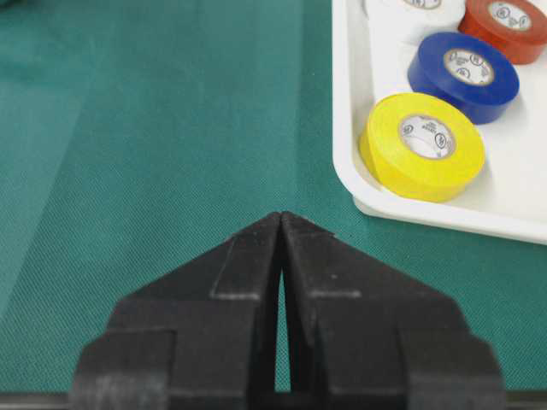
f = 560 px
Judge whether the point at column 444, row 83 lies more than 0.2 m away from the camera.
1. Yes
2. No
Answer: 1
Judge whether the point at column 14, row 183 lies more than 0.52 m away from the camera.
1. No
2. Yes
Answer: 1
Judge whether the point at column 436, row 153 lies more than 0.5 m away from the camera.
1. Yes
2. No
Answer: 2
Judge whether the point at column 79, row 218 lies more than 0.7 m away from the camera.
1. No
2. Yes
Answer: 1
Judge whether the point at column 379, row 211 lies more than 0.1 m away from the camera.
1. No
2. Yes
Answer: 2
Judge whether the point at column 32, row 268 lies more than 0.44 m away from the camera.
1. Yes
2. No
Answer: 2
